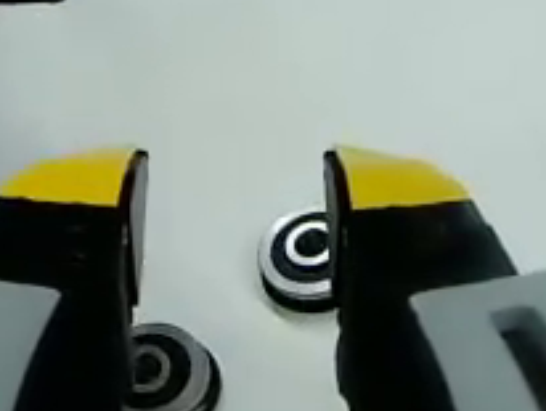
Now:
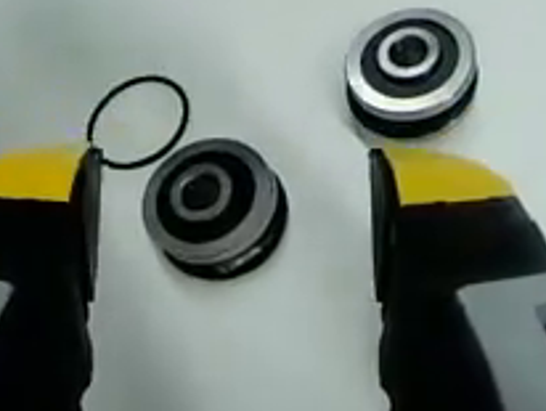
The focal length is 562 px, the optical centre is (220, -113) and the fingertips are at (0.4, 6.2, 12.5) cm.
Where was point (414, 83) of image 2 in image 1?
[317, 270]
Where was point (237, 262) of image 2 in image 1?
out of view
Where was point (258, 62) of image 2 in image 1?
[183, 248]
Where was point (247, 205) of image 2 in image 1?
[185, 378]
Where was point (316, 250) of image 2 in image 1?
[251, 401]
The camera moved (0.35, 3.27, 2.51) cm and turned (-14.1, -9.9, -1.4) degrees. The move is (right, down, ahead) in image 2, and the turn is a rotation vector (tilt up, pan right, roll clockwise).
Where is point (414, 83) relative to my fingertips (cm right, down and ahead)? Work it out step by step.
Match in image 1: (317, 270)
Lens distortion: too large to triangulate
Depth by eye ≈ 15.1 cm
Right of the camera ≈ 5.7 cm
Down from the camera ≈ 5.7 cm
Offset = (right, down, depth) − fingertips = (5.7, 5.7, 15.1) − (0.4, 6.2, 12.5) = (5.3, -0.5, 2.6) cm
Between the fingers? no
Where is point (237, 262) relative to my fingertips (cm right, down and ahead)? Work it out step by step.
Match in image 1: out of view, so can't triangulate
Depth by eye ≈ 13.2 cm
Right of the camera ≈ 0.5 cm
Down from the camera ≈ 10.5 cm
Offset = (right, down, depth) − fingertips = (0.5, 10.5, 13.2) − (0.4, 6.2, 12.5) = (0.1, 4.3, 0.7) cm
Between the fingers? no
